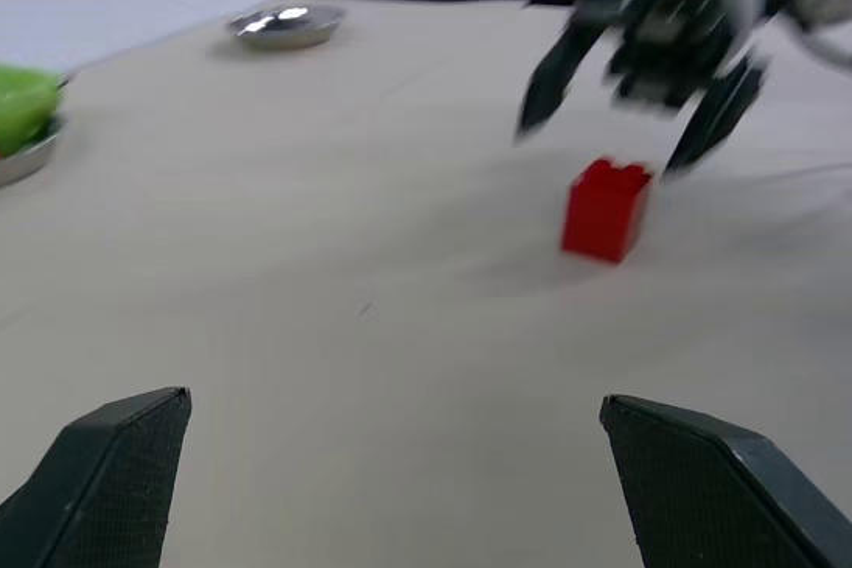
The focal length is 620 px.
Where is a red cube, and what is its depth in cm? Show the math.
Position in the image: (608, 196)
Edges: (594, 256), (615, 167)
Size in pixels = √((615 − 594)² + (256 − 167)²) = 91 px
Physical size ≈ 4.6 cm
Depth = focal length × physical size ÷ size in pixels = 620 × 4.6 ÷ 91 = 31.3 cm
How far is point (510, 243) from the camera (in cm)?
33.4
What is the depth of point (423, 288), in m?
0.312
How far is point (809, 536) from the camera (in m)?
0.061
